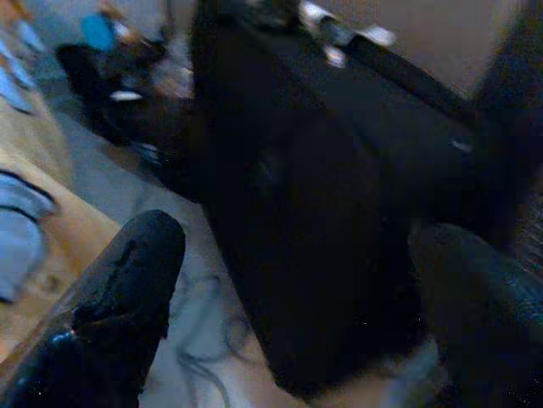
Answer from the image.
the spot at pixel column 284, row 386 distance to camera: 0.728 m.
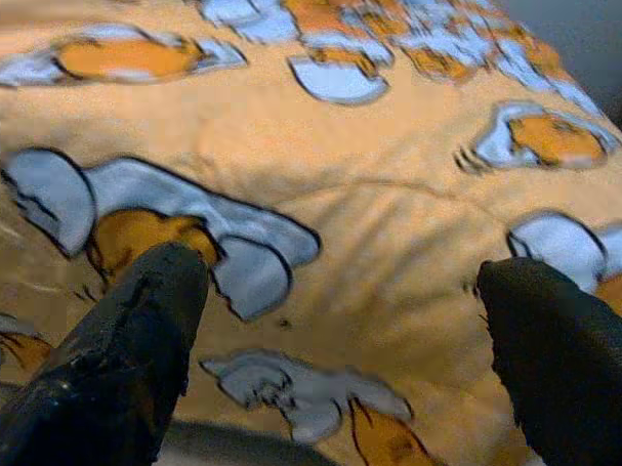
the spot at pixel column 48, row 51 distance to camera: 0.431 m.
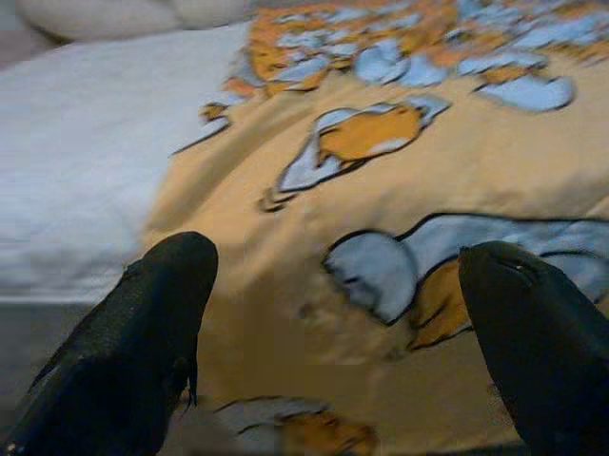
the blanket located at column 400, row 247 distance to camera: 0.406 m.
